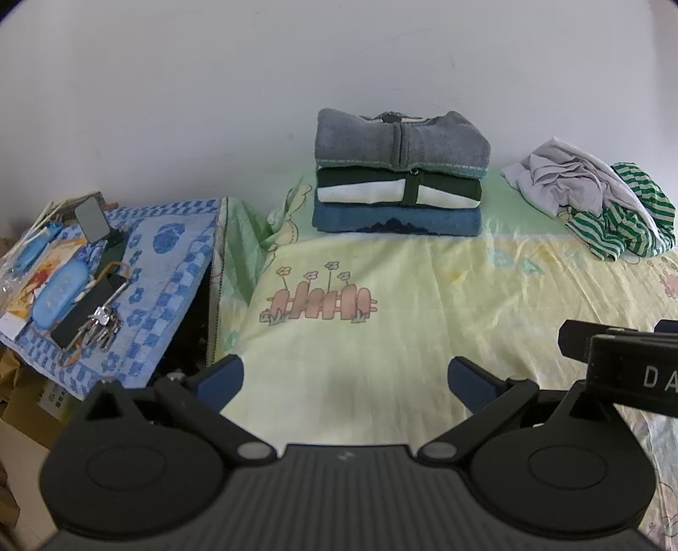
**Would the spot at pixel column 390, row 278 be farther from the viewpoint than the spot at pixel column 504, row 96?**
no

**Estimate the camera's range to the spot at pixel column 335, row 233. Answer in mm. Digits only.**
438

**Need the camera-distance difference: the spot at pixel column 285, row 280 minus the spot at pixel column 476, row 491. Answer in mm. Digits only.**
335

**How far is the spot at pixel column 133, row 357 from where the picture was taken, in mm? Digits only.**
321

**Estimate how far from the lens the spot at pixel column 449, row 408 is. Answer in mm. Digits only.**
256

